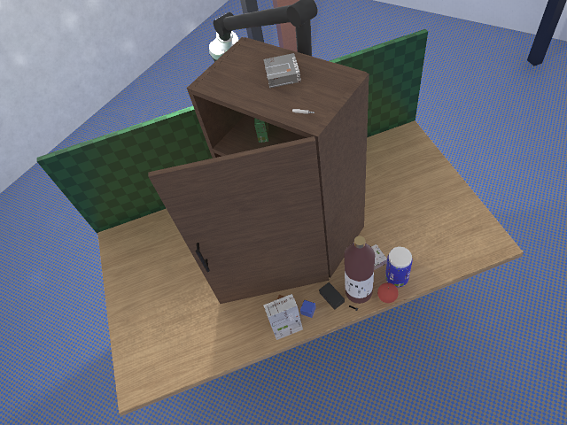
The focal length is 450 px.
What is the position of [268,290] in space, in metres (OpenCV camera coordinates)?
(-0.049, 0.261, 1.503)

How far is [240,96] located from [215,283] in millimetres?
596

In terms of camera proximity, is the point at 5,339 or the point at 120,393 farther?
the point at 5,339

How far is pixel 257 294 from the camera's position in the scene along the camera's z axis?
150.8cm

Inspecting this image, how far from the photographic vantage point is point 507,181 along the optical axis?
8.689 feet

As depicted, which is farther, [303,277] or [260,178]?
[303,277]

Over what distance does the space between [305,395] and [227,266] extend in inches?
41.37

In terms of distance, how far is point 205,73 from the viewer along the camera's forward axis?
1.180m

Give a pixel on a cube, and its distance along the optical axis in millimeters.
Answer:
[307,308], 1431 millimeters

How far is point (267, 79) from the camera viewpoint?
113.5 centimetres

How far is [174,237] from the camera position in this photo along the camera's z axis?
1.707 m

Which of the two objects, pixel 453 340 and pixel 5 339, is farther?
pixel 5 339

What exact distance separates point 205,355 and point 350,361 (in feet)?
3.149

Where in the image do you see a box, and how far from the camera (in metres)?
(331,296), 1.456 metres

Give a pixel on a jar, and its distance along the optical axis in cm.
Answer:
[399,266], 136.8 cm

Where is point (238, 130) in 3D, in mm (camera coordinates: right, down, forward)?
(-134, -246, 1354)

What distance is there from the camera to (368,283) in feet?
4.464

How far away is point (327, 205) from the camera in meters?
1.219

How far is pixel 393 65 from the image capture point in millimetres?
1659

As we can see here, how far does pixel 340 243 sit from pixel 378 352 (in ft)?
3.094
